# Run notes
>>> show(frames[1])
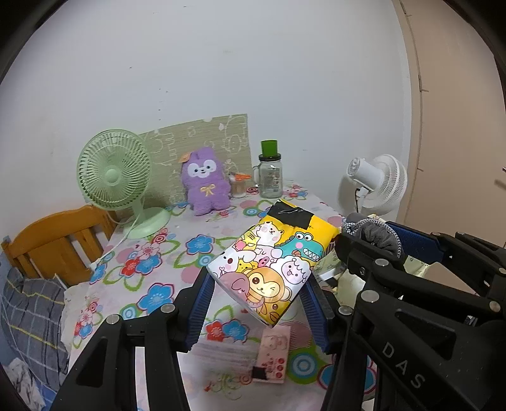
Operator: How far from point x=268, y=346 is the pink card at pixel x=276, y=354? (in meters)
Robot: 0.015 metres
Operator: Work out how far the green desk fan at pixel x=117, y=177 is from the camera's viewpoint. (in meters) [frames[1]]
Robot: 0.373 metres
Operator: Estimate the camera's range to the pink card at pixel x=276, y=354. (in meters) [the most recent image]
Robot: 0.217 metres
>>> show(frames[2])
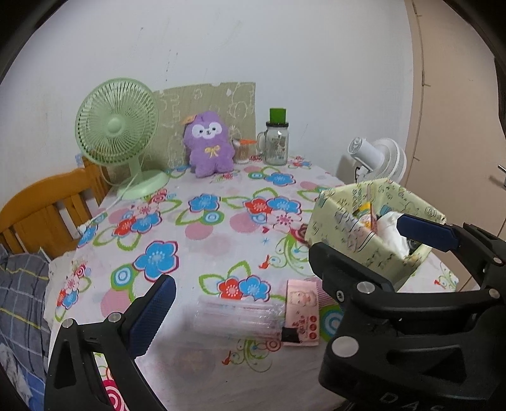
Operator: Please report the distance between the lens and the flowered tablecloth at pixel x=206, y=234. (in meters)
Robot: 0.337 metres
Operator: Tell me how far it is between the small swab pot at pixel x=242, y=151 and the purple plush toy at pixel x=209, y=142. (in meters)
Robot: 0.128 metres
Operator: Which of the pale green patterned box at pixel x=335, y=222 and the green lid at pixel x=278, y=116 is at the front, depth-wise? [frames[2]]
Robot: the pale green patterned box
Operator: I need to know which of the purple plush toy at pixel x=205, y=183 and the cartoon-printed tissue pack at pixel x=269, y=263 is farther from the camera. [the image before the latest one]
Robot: the purple plush toy
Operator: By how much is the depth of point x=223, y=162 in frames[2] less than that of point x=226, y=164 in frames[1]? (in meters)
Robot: 0.139 metres
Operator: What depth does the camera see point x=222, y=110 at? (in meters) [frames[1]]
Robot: 0.583 metres
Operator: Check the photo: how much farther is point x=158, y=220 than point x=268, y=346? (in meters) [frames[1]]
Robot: 0.323 metres
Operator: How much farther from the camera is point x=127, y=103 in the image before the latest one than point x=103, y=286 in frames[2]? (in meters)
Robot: 0.228 metres
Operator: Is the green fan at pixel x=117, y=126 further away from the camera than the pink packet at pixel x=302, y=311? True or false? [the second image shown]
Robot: true
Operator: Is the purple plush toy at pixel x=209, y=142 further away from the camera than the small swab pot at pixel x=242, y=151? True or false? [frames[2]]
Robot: false
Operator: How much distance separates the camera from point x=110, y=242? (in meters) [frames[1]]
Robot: 0.492 metres
